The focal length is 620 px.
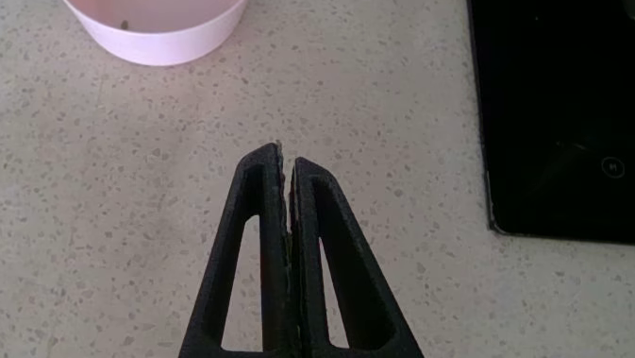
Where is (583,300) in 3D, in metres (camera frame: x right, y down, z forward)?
(0.121, 0.056, 0.303)

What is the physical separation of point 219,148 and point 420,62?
0.404 feet

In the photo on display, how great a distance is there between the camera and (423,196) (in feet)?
1.04

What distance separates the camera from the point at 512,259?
307 millimetres

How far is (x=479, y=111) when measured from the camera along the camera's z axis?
0.34 metres

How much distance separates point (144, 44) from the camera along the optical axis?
0.30 meters

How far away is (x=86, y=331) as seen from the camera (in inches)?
10.31

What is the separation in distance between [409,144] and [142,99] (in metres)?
0.14

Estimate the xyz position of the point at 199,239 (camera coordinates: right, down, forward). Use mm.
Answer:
(-57, 29, 289)

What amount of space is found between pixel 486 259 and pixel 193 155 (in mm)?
150

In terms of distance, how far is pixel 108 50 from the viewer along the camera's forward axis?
12.66 inches

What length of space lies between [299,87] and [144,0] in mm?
103

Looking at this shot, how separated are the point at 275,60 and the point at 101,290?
156 millimetres

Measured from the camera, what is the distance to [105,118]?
0.31m

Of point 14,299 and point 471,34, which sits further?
point 471,34

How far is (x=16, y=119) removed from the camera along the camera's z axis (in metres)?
0.30

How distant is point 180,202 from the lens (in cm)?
29.5

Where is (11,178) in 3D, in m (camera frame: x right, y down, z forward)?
(-0.153, -0.001, 0.288)

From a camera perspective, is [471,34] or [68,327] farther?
[471,34]

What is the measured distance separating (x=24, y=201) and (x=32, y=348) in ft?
0.24
